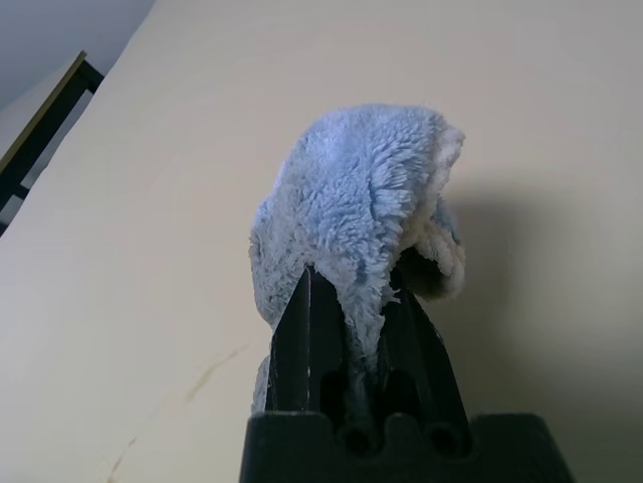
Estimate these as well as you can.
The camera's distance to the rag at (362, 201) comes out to 10 centimeters.
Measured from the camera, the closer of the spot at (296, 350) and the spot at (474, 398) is the spot at (296, 350).
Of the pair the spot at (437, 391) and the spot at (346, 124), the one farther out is the spot at (346, 124).
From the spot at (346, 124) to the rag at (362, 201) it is 3 centimeters.
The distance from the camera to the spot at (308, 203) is 10 centimeters.
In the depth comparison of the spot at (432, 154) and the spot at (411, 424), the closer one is the spot at (411, 424).
